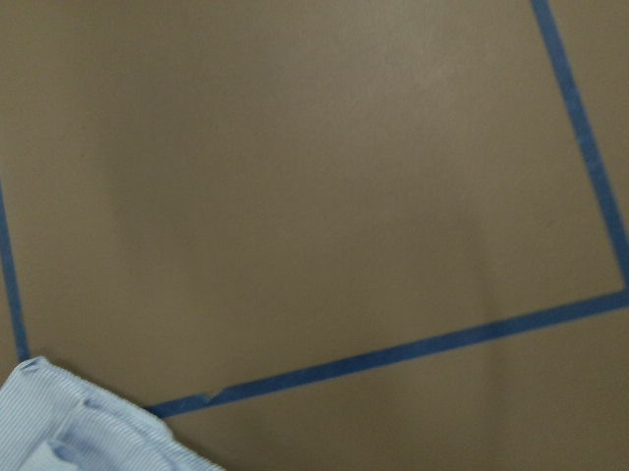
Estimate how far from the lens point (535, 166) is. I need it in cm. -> 27.7 cm
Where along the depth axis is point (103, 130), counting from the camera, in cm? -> 32.5 cm
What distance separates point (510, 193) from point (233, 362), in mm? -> 203 mm
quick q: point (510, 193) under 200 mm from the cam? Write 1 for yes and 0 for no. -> 0
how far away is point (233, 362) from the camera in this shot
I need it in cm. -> 29.2 cm
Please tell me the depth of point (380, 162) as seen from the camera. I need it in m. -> 0.292 m
